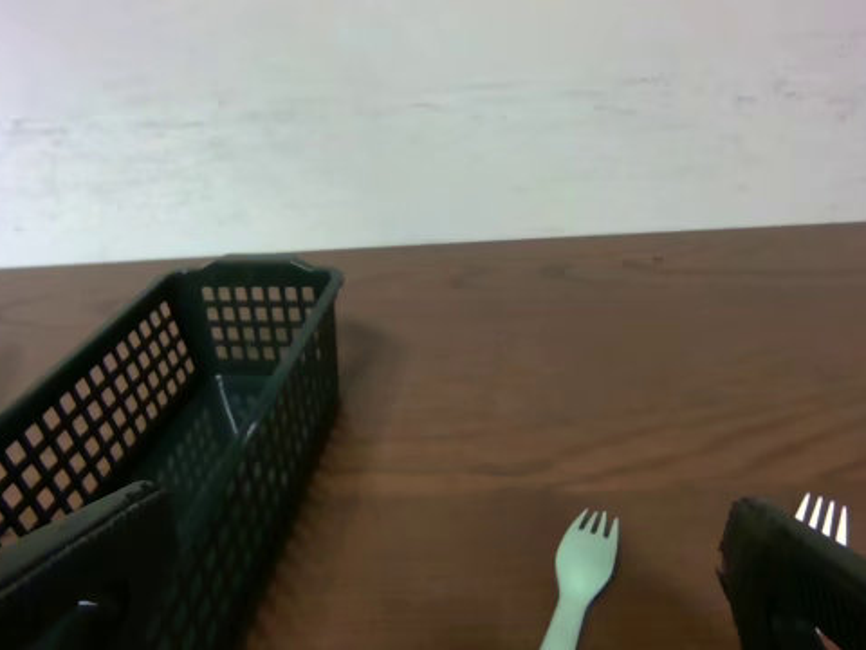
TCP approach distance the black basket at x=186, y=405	26.4 cm
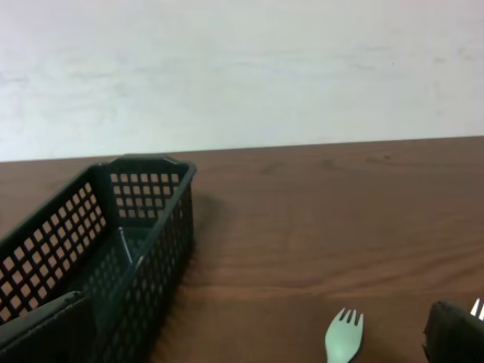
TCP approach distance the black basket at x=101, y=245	26.4 cm
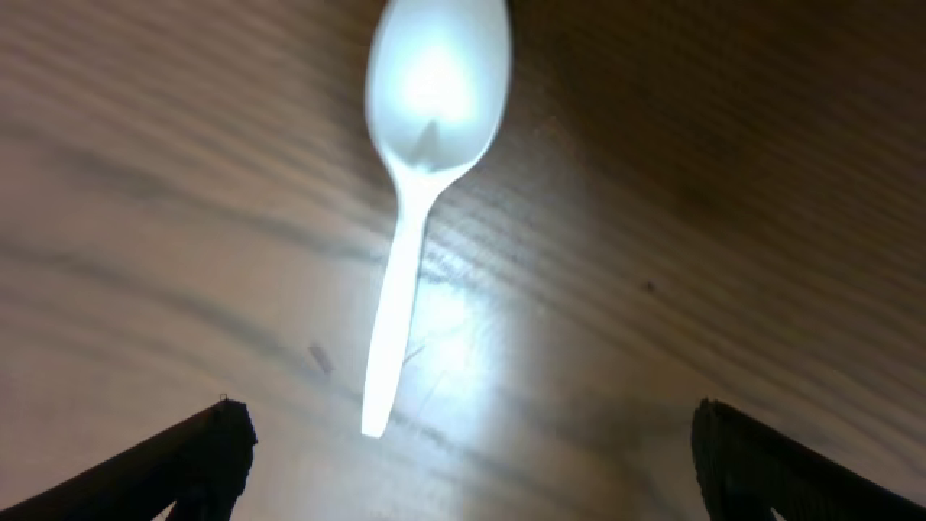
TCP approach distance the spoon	6.5 cm
